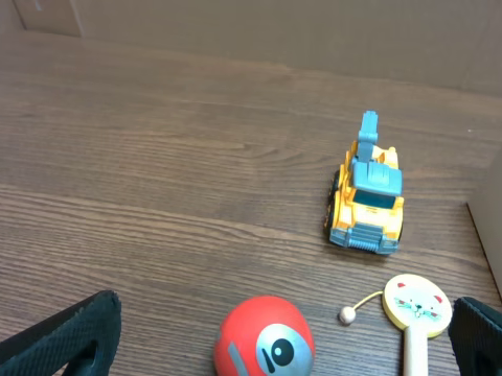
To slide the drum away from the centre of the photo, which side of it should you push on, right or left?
left
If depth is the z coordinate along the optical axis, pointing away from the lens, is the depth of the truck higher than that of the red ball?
yes
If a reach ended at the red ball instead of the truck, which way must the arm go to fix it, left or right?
right
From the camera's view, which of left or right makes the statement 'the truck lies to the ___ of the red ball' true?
right
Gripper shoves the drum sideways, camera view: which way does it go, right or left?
right
